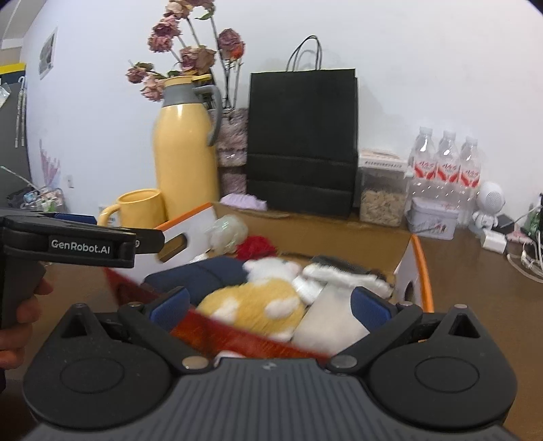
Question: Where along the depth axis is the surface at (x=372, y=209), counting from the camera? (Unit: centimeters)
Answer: The depth is 50.6 centimeters.

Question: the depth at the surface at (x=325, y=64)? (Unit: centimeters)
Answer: Looks like 52.8 centimeters.

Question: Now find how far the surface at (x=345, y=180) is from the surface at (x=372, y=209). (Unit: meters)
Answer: Roughly 0.082 meters in a straight line.

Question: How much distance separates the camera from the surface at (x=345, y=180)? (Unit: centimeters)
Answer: About 51.0 centimeters from the camera.

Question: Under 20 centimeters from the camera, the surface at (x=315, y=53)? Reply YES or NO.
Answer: NO

